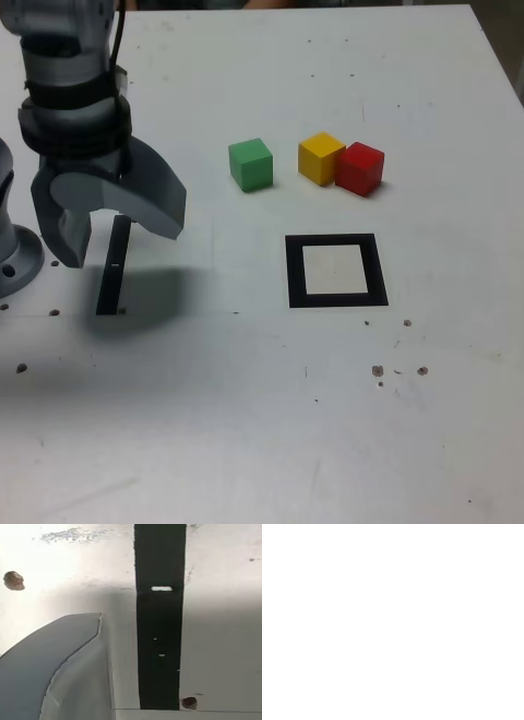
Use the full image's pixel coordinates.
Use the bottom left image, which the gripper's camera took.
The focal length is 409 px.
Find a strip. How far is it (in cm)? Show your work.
Pixel: (160, 560)
Edges: (135, 557), (185, 557)
Apparent size = 185 − 135 = 50 px
Physical size ≈ 2.0 cm
Depth = focal length × physical size / apparent size = 409 × 2.0 / 50 = 16.4 cm
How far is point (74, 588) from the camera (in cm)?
17.3
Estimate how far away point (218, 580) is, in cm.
16.5
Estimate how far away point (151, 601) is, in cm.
17.4
